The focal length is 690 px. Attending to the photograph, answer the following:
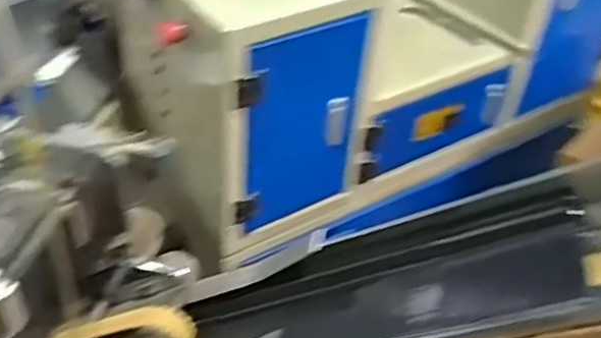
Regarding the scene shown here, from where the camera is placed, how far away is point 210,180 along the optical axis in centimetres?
107.8

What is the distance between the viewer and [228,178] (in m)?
1.05

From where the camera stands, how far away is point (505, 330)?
1.766 ft

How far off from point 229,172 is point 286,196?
210mm

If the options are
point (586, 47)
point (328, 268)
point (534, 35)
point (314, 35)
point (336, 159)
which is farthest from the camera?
point (586, 47)

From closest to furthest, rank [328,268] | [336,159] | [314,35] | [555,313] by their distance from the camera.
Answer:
[555,313]
[328,268]
[314,35]
[336,159]

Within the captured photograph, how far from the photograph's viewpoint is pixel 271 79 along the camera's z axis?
44.06 inches

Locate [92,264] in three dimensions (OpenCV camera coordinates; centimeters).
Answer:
(-27.8, 12.7, 90.0)

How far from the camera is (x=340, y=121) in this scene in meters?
1.11

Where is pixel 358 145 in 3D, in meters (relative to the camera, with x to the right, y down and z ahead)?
(0.097, -0.040, 1.181)

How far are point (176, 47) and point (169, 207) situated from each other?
0.32m

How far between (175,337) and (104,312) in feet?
0.64

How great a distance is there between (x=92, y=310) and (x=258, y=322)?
0.24 metres

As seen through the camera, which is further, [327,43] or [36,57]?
[36,57]

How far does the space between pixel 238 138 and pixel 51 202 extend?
344mm

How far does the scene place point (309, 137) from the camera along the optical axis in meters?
1.17

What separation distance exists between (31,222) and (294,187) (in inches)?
22.84

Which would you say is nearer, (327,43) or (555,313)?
(555,313)

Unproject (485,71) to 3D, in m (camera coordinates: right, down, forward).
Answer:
(0.336, -0.177, 1.280)

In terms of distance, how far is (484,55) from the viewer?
1281 millimetres

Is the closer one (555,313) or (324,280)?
(555,313)

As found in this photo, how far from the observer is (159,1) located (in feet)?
3.30

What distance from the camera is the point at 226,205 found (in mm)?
1083
